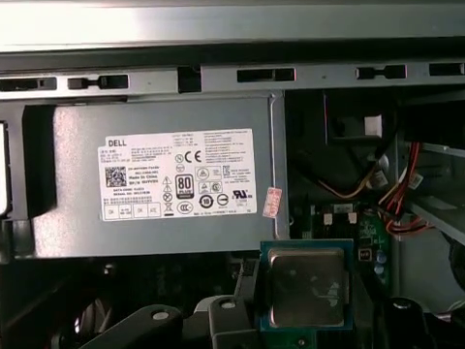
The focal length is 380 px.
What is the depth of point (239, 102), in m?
0.189
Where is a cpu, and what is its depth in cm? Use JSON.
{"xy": [307, 285], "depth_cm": 15.0}
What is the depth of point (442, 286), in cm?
35.5
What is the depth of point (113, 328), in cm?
9.4
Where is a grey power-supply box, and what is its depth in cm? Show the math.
Pixel: (158, 174)
Edge pixels: (56, 179), (285, 169)
Apparent span = sqrt((285 - 56)^2 + (179 - 169)^2) = 229 px
Real span ≈ 11.4 cm
Distance from the camera = focal length * real span / apparent span = 380 * 11.4 / 229 = 18.9 cm
